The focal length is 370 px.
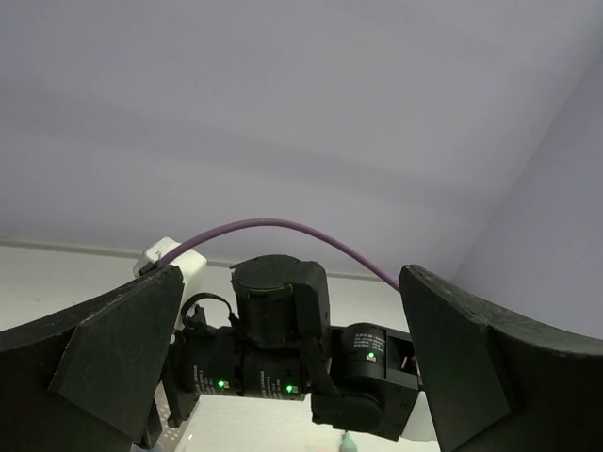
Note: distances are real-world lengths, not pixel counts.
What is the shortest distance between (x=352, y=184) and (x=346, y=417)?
634 millimetres

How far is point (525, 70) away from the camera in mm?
813

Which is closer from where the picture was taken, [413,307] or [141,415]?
[141,415]

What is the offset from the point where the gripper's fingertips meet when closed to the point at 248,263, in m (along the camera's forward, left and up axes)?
(0.140, 0.038, -0.009)

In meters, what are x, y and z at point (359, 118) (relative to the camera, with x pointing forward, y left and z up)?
(0.764, -0.115, 0.235)

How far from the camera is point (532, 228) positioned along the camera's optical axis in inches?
35.90

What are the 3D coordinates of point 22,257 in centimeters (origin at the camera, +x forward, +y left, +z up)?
(62.8, 48.6, -4.5)

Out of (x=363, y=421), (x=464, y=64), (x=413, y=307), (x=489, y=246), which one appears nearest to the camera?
(x=413, y=307)

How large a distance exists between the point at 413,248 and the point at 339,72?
1.704 ft

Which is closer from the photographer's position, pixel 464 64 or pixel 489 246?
pixel 464 64

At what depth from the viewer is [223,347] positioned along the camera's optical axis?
0.972 feet

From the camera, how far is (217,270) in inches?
30.94

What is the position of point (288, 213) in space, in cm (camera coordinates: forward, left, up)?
(83.8, 3.5, 4.1)

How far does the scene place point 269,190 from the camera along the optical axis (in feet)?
2.609

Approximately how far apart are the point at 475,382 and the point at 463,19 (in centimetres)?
82.2

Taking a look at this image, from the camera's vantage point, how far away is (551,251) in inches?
34.04

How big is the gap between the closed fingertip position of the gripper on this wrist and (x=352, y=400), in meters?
0.159

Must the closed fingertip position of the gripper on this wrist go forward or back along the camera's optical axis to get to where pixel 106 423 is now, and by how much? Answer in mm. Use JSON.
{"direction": "back", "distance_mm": 55}

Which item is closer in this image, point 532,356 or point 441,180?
point 532,356

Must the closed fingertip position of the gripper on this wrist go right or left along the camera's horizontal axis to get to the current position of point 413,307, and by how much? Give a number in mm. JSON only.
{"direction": "right", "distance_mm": 46}

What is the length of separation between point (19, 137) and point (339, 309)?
674mm

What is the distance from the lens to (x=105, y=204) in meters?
0.710

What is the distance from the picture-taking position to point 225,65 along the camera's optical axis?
64.0 cm

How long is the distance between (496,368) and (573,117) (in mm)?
1028

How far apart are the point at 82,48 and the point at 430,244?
0.888 m

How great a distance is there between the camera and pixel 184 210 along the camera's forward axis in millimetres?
762

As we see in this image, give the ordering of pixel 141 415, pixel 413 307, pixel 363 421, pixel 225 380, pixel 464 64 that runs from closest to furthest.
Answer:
pixel 141 415, pixel 413 307, pixel 363 421, pixel 225 380, pixel 464 64
